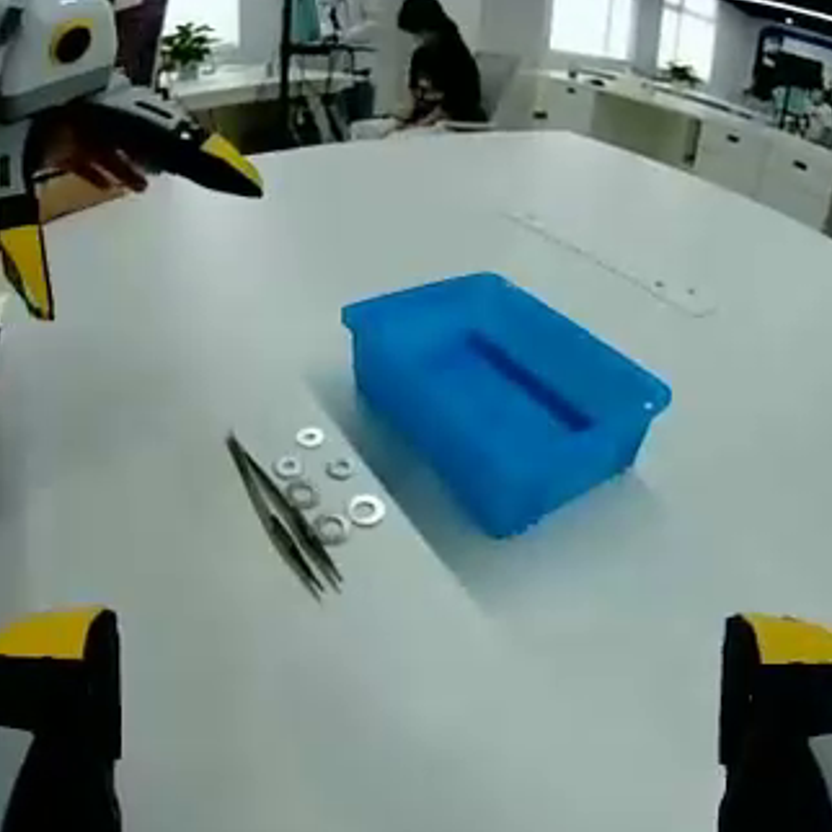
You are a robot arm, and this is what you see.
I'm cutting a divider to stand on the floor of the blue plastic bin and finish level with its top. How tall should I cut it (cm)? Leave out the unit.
5

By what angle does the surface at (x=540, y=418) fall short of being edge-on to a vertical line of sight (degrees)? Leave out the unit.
89

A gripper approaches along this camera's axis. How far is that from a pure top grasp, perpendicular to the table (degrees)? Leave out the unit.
50

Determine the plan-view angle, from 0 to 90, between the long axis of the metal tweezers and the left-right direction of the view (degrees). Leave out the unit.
53

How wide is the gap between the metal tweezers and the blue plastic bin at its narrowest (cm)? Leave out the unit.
7

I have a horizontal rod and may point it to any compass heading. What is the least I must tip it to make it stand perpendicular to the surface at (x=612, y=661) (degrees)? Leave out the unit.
90

